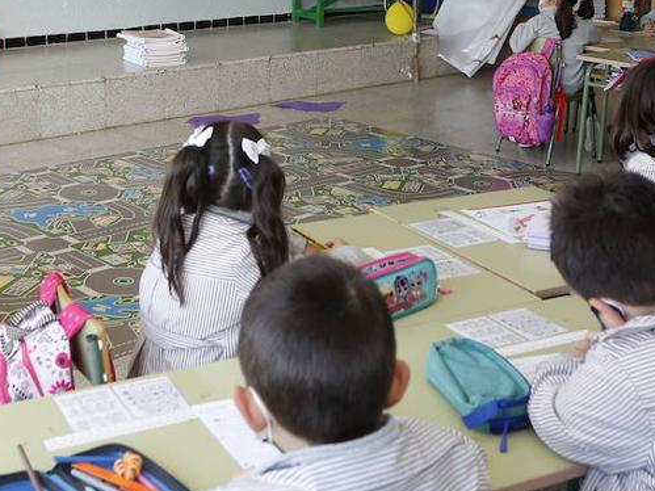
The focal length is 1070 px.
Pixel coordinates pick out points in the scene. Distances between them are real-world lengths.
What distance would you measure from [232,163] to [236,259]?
194 millimetres

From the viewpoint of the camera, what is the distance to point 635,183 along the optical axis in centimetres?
163

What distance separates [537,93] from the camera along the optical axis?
18.2 ft

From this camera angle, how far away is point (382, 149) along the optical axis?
19.3ft

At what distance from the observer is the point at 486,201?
2938mm

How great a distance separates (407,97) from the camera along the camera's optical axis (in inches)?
286

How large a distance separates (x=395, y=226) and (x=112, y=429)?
1.19 m

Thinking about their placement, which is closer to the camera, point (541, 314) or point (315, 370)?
point (315, 370)

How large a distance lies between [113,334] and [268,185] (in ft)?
4.99

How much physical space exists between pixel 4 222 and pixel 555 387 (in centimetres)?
333

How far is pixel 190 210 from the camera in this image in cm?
217

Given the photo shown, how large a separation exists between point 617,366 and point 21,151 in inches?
181

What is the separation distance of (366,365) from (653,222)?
570mm

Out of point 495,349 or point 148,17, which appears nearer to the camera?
point 495,349

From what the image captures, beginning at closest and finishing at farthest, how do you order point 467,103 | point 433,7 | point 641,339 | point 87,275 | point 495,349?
point 641,339 < point 495,349 < point 87,275 < point 467,103 < point 433,7

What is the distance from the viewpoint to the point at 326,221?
2.72 metres

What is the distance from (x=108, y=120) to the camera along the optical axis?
6.15 meters

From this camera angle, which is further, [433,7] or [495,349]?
[433,7]

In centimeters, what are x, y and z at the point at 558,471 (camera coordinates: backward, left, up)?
(-166, -34, -33)

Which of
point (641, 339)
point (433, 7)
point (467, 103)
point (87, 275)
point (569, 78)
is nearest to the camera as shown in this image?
point (641, 339)

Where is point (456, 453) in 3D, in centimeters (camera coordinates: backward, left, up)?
(-135, -16, -25)

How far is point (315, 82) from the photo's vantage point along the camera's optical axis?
7.24m

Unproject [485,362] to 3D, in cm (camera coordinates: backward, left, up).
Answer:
(-187, -27, -20)
